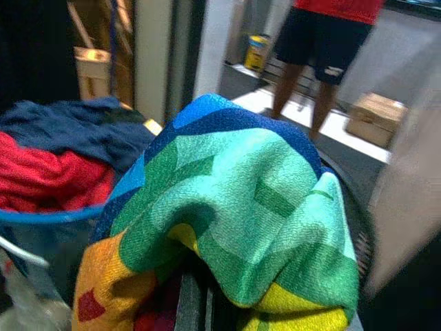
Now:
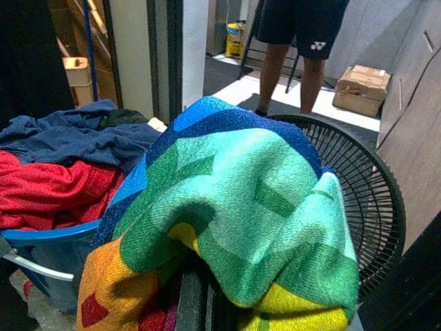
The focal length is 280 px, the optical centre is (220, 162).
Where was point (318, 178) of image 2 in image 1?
on the gripper
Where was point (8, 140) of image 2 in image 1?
[10, 122]
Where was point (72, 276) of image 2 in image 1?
[44, 261]
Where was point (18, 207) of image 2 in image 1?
[4, 188]
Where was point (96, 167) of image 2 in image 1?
[86, 161]
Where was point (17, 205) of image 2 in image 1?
[3, 186]
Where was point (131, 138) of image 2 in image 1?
[125, 137]
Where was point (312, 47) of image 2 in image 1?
[326, 71]
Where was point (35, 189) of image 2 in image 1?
[23, 173]
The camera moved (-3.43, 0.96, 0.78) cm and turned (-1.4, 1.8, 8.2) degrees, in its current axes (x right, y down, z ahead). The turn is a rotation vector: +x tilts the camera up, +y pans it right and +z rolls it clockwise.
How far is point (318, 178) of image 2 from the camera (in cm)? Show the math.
In image 1: it moves with the camera, so can't triangulate
Depth by eye ≈ 7.4 cm
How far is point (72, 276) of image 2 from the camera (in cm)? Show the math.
In image 1: (44, 261)
Lens distortion: small
Without the rotation = (44, 261) rotated by (1.4, -1.8, -8.2) degrees = (49, 280)
Parallax in x = 49 - 72 = -23 px
Pixels from centre = 49 - 220 = -171 px
Depth = (focal length * move right - pixels from centre * move ahead) / parallax = (280 * (-3.43) - (-171) * 0.78) / (-23) = (-960.4 - (-133.38)) / (-23) = -827.02 / (-23) = 36.0 cm
